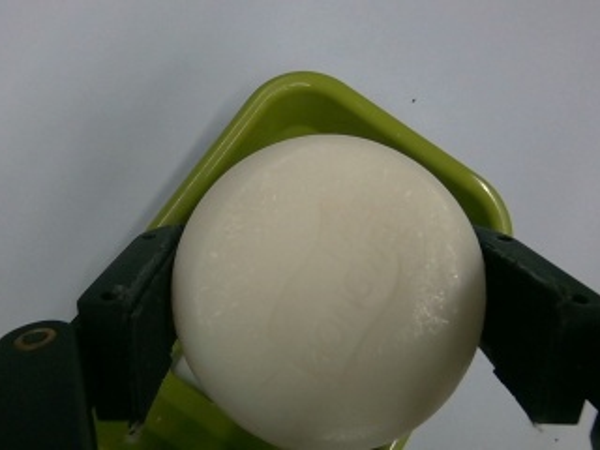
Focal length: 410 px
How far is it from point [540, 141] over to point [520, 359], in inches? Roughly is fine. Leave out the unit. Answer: 5
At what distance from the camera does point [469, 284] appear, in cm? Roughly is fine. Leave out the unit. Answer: 8
